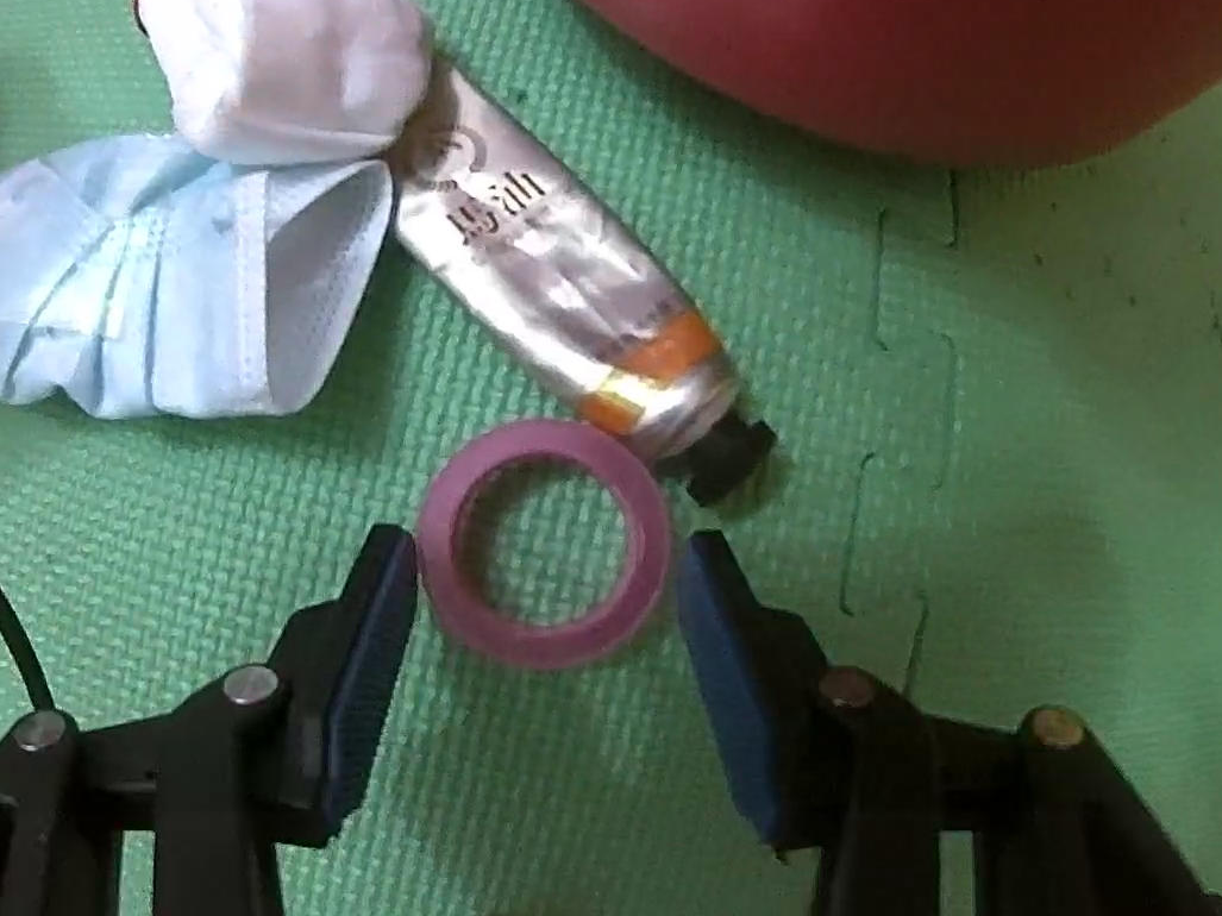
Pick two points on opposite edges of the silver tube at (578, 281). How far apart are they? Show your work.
True span ≈ 3.4 cm
Endpoints: (508, 351), (630, 231)
Span in the image = √((630 − 508)² + (351 − 231)²) = 171 px
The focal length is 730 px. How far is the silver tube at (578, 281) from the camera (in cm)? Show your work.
Depth = focal length × true span / span in the image = 730 × 3.4 / 171 = 14.5 cm
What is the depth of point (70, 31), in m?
0.171
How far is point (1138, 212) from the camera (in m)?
0.156
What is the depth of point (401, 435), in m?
0.145
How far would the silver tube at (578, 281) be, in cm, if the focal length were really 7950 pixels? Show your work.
Depth = focal length × true span / span in the image = 7950 × 3.4 / 171 = 158.1 cm
